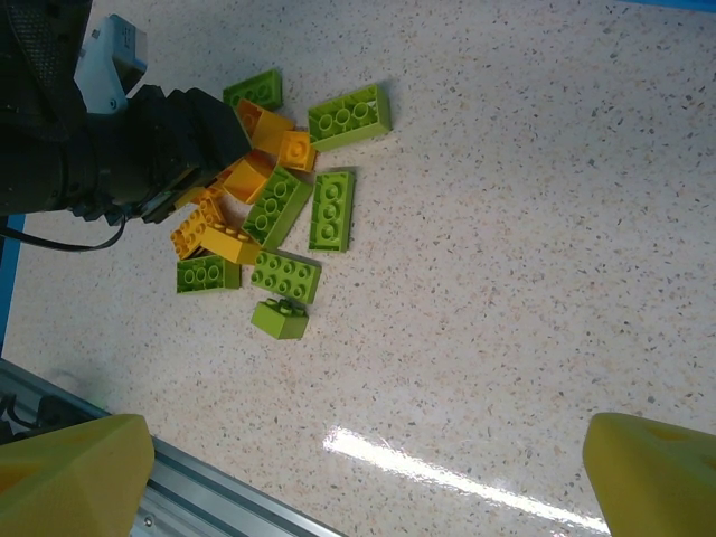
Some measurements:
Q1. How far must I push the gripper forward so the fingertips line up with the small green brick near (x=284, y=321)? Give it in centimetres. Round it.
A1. 22 centimetres.

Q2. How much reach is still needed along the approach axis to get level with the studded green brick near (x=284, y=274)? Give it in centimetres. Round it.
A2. 26 centimetres.

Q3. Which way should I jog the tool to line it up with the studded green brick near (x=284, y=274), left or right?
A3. Left.

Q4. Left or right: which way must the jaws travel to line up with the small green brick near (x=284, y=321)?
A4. Left.

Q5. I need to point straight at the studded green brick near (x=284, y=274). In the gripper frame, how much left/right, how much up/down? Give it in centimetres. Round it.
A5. Left 7 centimetres, then down 9 centimetres.

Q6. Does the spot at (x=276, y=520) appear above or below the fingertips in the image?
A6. Below.

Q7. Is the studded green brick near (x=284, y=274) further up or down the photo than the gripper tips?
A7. Up.

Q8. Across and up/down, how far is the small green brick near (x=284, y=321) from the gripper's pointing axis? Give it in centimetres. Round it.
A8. Left 6 centimetres, then down 11 centimetres.

